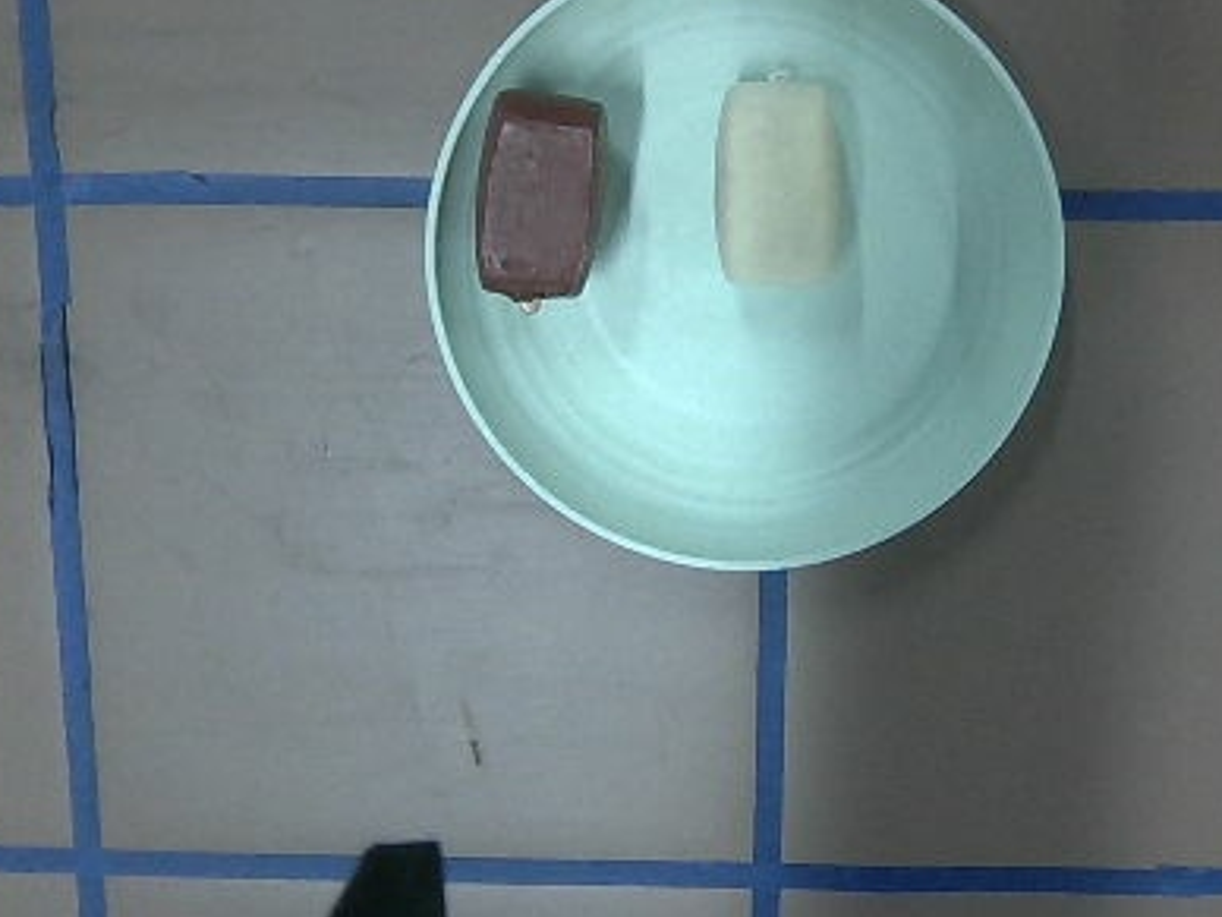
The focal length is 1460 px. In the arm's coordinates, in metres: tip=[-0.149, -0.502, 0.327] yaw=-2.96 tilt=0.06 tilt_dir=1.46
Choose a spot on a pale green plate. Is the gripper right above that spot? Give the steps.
Pale green plate: pixel (719, 423)
Where the gripper would land: (821, 365)
Offset right in the picture ≈ -0.034 m
Offset up in the picture ≈ -0.020 m
Picture right, in the arm's axes = (cos(yaw), sin(yaw)) = (cos(-2.96), sin(-2.96)) = (-0.984, -0.181)
Picture up, in the arm's axes = (-sin(yaw), cos(yaw)) = (0.181, -0.984)
Move = offset right · picture right + offset up · picture up = -0.034 · (-0.984, -0.181) + (-0.020) · (0.181, -0.984) = (0.030, 0.026) m
New position = tip + move = (-0.149, -0.502) + (0.030, 0.026) = (-0.119, -0.476) m
Distance to move = √(0.030² + 0.026²) = 0.040 m
Lined up (within 0.02 m)? 0.040 ≥ 0.02, so no
